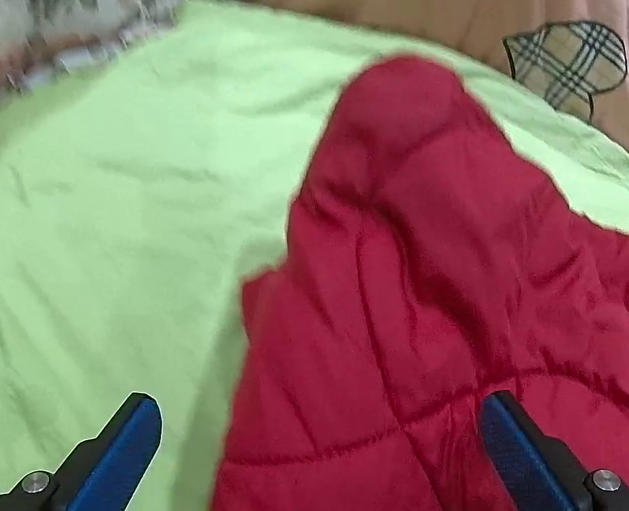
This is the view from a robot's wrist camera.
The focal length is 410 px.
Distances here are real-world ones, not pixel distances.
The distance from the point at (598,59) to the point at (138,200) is 0.586m.
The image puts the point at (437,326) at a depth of 0.154m.
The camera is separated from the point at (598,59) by 0.417m.
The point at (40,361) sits 0.187m from the camera.
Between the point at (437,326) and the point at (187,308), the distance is 0.148m.
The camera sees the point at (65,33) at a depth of 0.341m.
